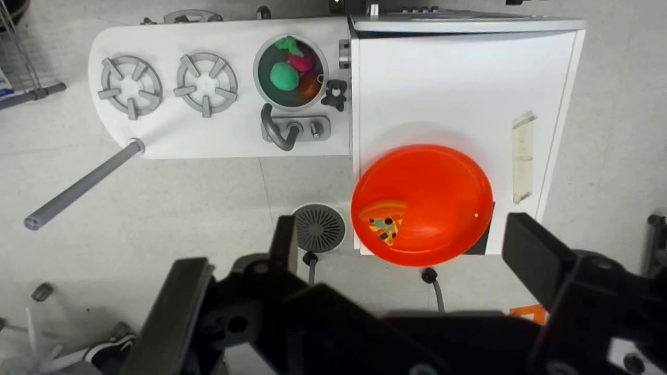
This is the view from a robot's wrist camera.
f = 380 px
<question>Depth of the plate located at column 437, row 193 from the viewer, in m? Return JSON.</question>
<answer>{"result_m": 0.508}</answer>
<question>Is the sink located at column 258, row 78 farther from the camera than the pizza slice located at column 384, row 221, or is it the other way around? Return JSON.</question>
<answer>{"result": "sink"}</answer>
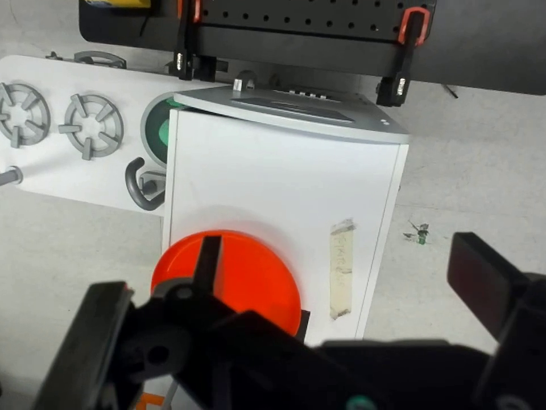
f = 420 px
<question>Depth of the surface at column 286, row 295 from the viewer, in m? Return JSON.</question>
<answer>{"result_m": 0.490}</answer>
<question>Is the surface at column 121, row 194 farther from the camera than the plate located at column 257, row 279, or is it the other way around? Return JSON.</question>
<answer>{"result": "surface at column 121, row 194"}</answer>
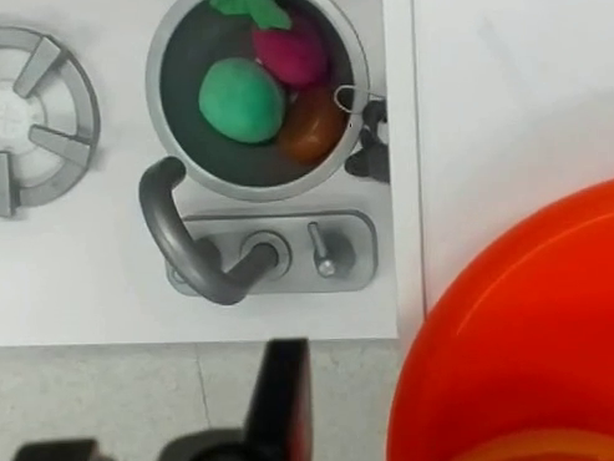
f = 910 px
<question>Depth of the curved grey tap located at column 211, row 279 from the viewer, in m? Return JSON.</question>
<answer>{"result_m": 0.542}</answer>
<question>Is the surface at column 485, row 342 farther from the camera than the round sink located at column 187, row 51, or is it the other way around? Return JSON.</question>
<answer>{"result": "round sink located at column 187, row 51"}</answer>
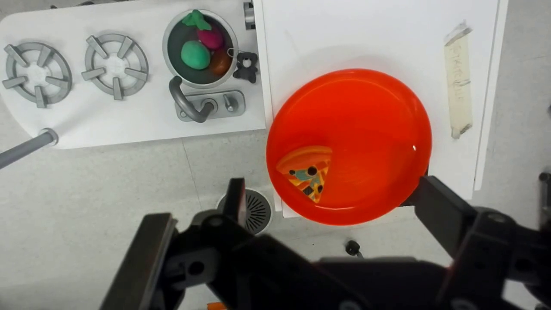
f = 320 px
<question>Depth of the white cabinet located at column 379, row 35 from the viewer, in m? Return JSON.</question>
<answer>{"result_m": 0.328}</answer>
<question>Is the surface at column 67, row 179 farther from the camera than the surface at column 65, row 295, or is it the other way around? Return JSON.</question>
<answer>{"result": "surface at column 65, row 295"}</answer>
